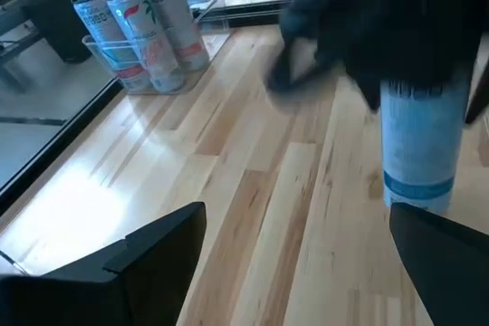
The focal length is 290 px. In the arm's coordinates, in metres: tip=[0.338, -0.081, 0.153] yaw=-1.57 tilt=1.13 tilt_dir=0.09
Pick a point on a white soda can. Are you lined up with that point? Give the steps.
White soda can: at (141, 18)
Spot straight below the gripper: below the image
Error right in the image ~ -0.216 m
Error up in the image ~ 0.388 m
Image right, in the arm's axes = (cos(yaw), sin(yaw)) = (cos(-1.57), sin(-1.57)) = (0.001, -1.000)
Image up, in the arm's axes = (-sin(yaw), cos(yaw)) = (1.000, 0.001)
Move = error right * image right + error up * image up = -0.216 * (0.001, -1.000) + 0.388 * (1.000, 0.001) = (0.388, 0.216) m
New position = tip + move = (0.338, -0.081) + (0.388, 0.216) = (0.726, 0.135) m
Length of the move = sqrt(0.388**2 + 0.216**2) = 0.444 m
Lined up (within 0.02 m)? 0.444 >= 0.02, so no
